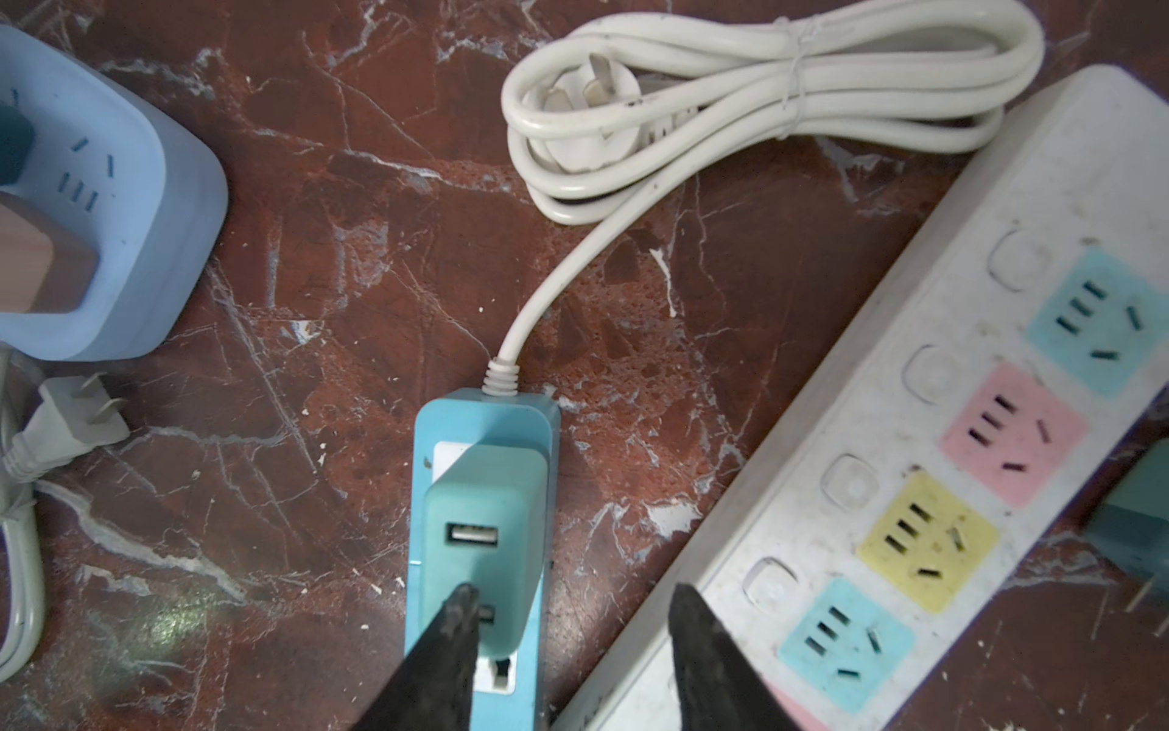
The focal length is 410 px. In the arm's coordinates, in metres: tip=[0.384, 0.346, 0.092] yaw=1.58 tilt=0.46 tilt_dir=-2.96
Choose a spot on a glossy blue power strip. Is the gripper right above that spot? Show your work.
Glossy blue power strip: pixel (464, 417)
Spot straight below the gripper: (580, 492)
Offset right in the image ≈ -0.039 m
Offset up in the image ≈ 0.033 m
Image right, in the arm's axes = (cos(yaw), sin(yaw)) = (cos(1.58), sin(1.58)) = (-0.009, 1.000)
Image up, in the arm's axes = (-sin(yaw), cos(yaw)) = (-1.000, -0.009)
Move = offset right · image right + offset up · image up = -0.039 · (-0.009, 1.000) + 0.033 · (-1.000, -0.009) = (-0.033, -0.039) m
Target = tip + move = (0.384, 0.346) + (-0.033, -0.039) = (0.351, 0.307) m
Distance to move = √((-0.033)² + (-0.039)²) = 0.051 m
Lined up (within 0.02 m)? 0.051 ≥ 0.02, so no
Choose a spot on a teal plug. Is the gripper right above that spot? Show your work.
Teal plug: pixel (484, 506)
Spot straight below the gripper: (580, 492)
Offset right in the image ≈ -0.019 m
Offset up in the image ≈ 0.019 m, after correcting for the viewing angle (in raw pixels, the point is below the landing spot)
Image right, in the arm's axes = (cos(yaw), sin(yaw)) = (cos(1.58), sin(1.58)) = (-0.009, 1.000)
Image up, in the arm's axes = (-sin(yaw), cos(yaw)) = (-1.000, -0.009)
Move = offset right · image right + offset up · image up = -0.019 · (-0.009, 1.000) + 0.019 · (-1.000, -0.009) = (-0.019, -0.019) m
Target = tip + move = (0.384, 0.346) + (-0.019, -0.019) = (0.365, 0.327) m
Distance to move = √((-0.019)² + (-0.019)²) = 0.027 m
Lined up (within 0.02 m)? 0.027 ≥ 0.02, so no
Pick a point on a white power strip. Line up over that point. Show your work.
White power strip: pixel (984, 382)
Spot straight below the gripper: (580, 492)
Offset right in the image ≈ 0.131 m
Offset up in the image ≈ 0.045 m
Image right, in the arm's axes = (cos(yaw), sin(yaw)) = (cos(1.58), sin(1.58)) = (-0.009, 1.000)
Image up, in the arm's axes = (-sin(yaw), cos(yaw)) = (-1.000, -0.009)
Move = offset right · image right + offset up · image up = 0.131 · (-0.009, 1.000) + 0.045 · (-1.000, -0.009) = (-0.046, 0.131) m
Target = tip + move = (0.384, 0.346) + (-0.046, 0.131) = (0.338, 0.477) m
Distance to move = √((-0.046)² + 0.131²) = 0.139 m
Lined up to begin with (within 0.02 m)? 0.139 ≥ 0.02, so no
